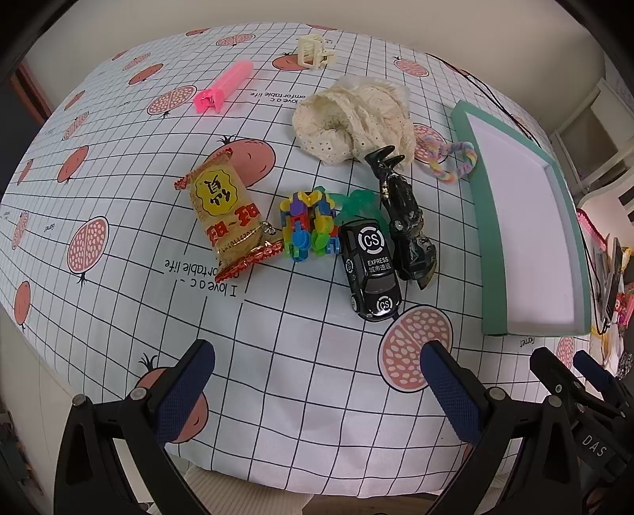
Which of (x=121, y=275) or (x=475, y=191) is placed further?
(x=475, y=191)

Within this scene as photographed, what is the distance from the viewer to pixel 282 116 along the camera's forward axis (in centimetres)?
21.7

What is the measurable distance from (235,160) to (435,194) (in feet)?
0.63

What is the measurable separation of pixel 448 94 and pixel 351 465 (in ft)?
1.61

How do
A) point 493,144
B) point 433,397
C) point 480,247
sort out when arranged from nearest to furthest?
point 433,397 → point 480,247 → point 493,144

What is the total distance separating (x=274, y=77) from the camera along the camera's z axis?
23.9 centimetres

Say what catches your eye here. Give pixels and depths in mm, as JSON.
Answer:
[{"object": "black toy car", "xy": [370, 267], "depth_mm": 151}]

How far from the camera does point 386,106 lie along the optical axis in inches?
7.06

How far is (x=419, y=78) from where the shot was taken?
27.2cm

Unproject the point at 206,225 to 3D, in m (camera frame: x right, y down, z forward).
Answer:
(-0.076, -0.032, 0.155)

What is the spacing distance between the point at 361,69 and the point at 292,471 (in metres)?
0.47

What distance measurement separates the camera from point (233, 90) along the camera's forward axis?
0.22 m

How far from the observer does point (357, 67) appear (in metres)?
0.26

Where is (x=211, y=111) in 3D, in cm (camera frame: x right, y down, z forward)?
(-11.9, -18.4, 21.5)

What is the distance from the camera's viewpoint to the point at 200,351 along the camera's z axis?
0.09m

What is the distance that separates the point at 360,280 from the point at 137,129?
1.052 feet

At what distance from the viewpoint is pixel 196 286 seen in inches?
6.58

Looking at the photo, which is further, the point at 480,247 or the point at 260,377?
the point at 480,247
